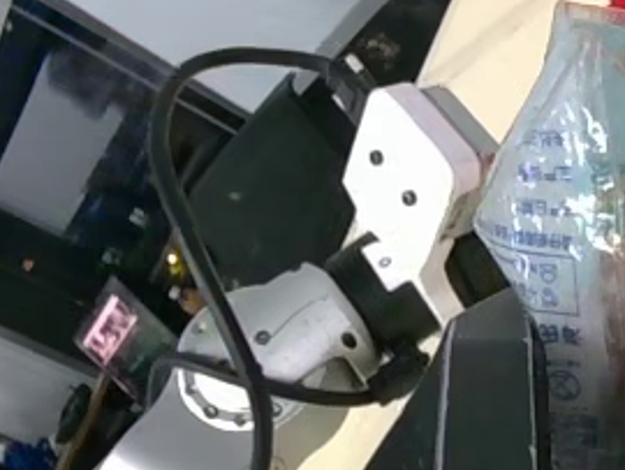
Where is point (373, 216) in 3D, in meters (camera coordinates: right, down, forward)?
(0.020, -0.006, 0.290)

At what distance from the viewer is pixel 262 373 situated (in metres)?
0.299

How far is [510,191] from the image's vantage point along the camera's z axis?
0.277 feet

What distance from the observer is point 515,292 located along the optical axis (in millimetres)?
85

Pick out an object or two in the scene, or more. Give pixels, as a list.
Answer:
- clear packet [582,160]

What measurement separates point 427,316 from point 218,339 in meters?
0.070

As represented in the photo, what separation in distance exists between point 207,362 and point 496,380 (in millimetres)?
248

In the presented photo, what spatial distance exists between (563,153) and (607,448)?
28mm

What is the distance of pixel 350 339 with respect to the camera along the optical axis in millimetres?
307

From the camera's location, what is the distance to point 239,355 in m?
0.294

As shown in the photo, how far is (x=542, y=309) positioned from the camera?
81 millimetres

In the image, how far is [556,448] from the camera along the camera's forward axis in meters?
0.082

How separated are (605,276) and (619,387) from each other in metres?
0.010

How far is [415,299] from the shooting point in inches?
11.92

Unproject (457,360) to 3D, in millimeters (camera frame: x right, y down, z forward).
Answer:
(12, 10, 75)
